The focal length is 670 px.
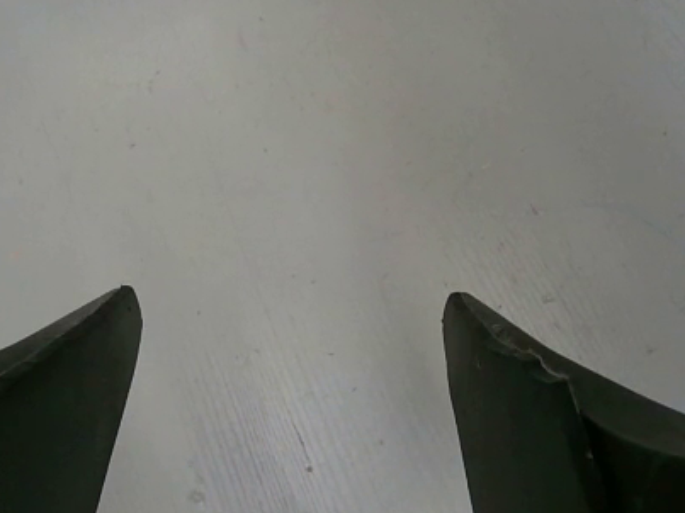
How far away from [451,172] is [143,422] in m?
0.190

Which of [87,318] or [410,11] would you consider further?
[410,11]

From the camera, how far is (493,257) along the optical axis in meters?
0.308

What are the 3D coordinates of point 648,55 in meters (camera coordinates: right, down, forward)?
(0.143, -0.094, 0.311)

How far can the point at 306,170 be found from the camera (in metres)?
0.327

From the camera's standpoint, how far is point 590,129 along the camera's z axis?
310 millimetres

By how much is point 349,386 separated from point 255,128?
0.136m

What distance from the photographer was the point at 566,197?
307mm

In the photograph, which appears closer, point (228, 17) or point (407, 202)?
point (407, 202)

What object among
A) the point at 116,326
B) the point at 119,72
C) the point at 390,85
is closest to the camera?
the point at 116,326

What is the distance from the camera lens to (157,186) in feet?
1.109

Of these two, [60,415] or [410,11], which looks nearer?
[60,415]

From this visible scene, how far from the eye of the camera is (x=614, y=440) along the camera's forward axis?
2.83 inches

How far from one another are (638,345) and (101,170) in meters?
0.273

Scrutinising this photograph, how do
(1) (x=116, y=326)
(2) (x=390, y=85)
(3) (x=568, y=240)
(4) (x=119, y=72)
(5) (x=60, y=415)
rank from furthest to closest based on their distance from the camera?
1. (4) (x=119, y=72)
2. (2) (x=390, y=85)
3. (3) (x=568, y=240)
4. (1) (x=116, y=326)
5. (5) (x=60, y=415)

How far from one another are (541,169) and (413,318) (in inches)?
3.59

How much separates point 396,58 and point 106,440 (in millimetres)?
253

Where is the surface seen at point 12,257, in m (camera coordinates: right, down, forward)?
(-0.174, 0.000, 0.344)

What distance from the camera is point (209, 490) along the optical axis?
1.018 ft

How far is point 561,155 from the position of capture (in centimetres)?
31.0

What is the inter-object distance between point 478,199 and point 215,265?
131mm

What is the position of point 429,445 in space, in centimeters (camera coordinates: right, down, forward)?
(3.8, 8.4, 29.9)

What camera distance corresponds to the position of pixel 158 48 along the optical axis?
0.350 meters
